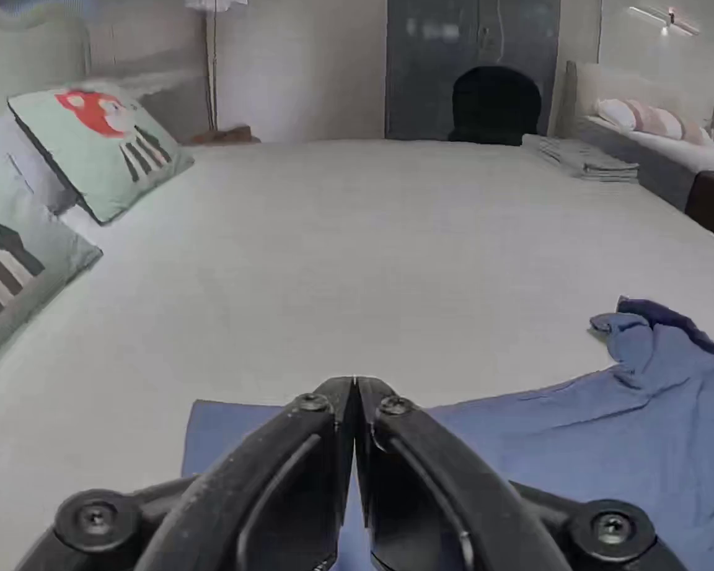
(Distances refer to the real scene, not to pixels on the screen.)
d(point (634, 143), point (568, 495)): 2.44m.
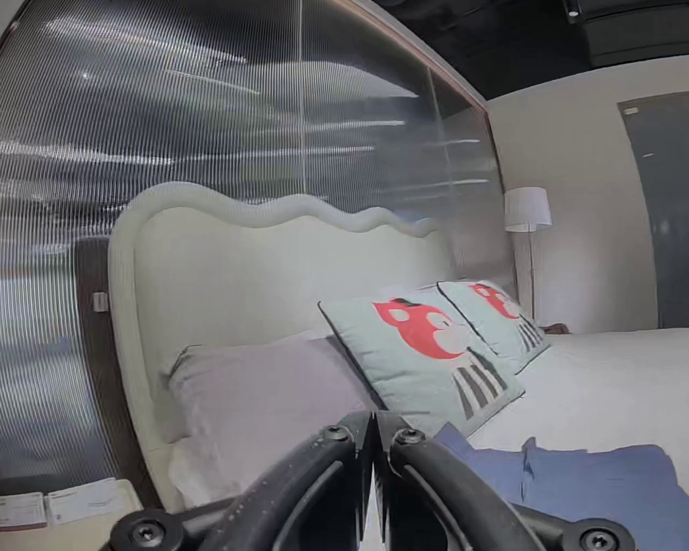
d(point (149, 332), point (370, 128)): 1.28m.
